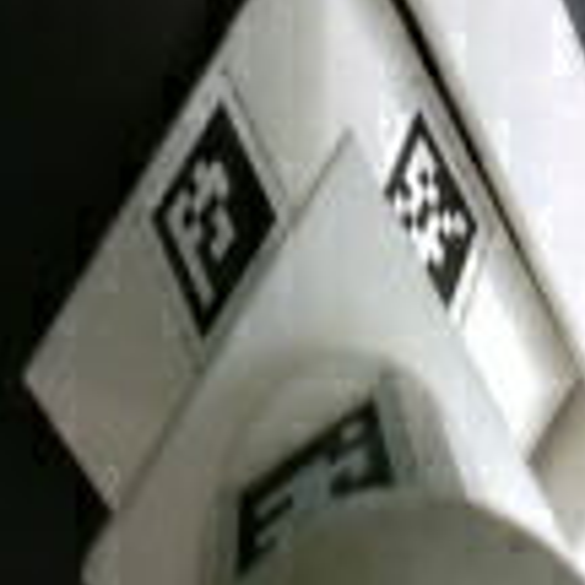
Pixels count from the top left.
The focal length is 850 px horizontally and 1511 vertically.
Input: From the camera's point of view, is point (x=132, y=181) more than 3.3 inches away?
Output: yes
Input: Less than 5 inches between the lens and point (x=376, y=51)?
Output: no
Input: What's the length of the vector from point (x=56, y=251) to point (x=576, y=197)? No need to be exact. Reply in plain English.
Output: The estimated distance from point (x=576, y=197) to point (x=56, y=251) is 4 inches.
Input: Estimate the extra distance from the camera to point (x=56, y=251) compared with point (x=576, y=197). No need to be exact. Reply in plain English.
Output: Behind point (x=576, y=197), at a greater camera distance, sits point (x=56, y=251), by 1 inch.
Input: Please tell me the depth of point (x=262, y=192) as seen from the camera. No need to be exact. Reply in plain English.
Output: From the lens, point (x=262, y=192) is about 7 inches away.
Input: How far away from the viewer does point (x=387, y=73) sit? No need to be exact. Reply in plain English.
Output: By my estimate, point (x=387, y=73) is 7 inches from the camera.
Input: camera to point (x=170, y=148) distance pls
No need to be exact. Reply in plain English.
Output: From the lens, point (x=170, y=148) is about 7 inches away.
